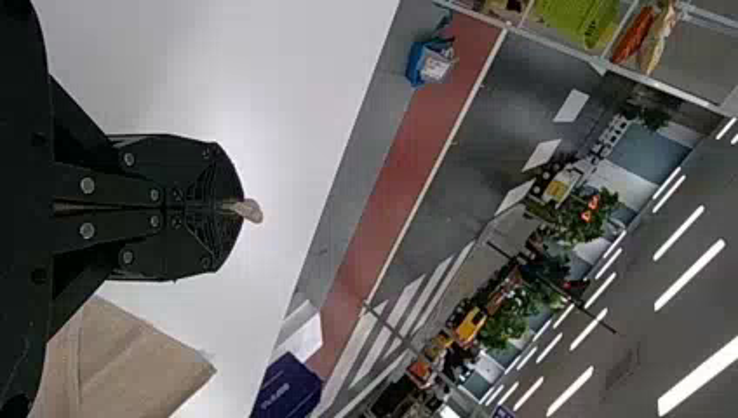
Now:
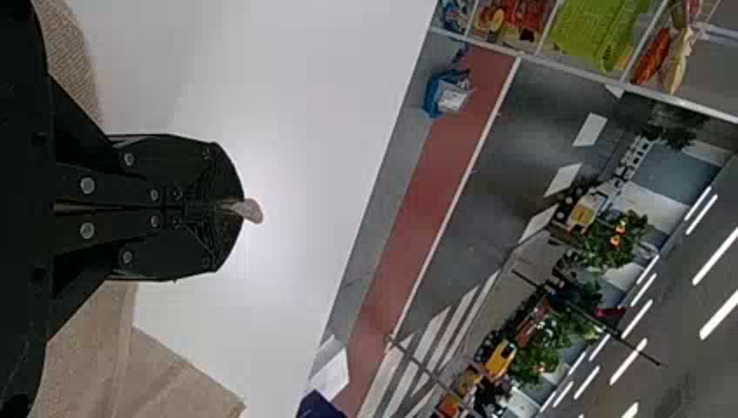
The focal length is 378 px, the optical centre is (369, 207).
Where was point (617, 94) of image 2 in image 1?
[600, 72]
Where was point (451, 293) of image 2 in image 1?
[426, 262]
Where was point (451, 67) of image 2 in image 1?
[435, 34]
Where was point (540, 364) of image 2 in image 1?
[507, 331]
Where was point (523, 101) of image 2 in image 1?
[507, 74]
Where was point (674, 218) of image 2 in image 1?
[643, 196]
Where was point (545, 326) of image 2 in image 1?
[515, 295]
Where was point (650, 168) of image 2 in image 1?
[625, 146]
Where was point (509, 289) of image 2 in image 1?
[482, 260]
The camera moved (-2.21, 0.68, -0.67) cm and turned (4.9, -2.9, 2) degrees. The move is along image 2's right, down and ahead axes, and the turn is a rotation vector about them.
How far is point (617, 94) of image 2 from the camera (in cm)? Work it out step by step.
Match in image 1: (600, 72)
Lens distortion: small
With the camera's turn undone = (600, 72) rotated by (-4.9, 2.9, -2) degrees = (616, 96)
Disparity in y = 96 - 94 = 2 px, too small to triangulate
Depth by eye ≈ 652.3 cm
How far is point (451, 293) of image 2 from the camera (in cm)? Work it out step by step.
Match in image 1: (426, 262)
Lens distortion: small
With the camera's turn undone = (426, 262) rotated by (-4.9, 2.9, -2) degrees = (449, 294)
Disparity in x = 449 - 451 = -2 px, too small to triangulate
Depth by eye ≈ 479.8 cm
